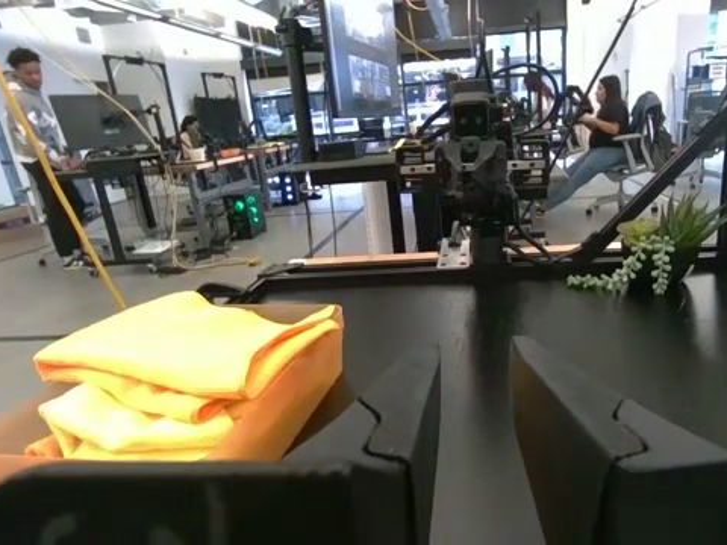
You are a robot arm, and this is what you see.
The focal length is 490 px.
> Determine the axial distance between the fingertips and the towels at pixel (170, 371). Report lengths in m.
0.201 m
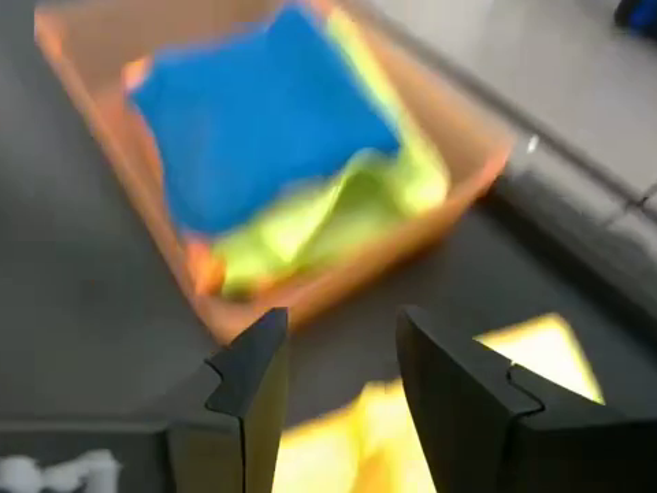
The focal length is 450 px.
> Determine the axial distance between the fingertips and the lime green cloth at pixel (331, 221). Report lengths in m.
0.138 m
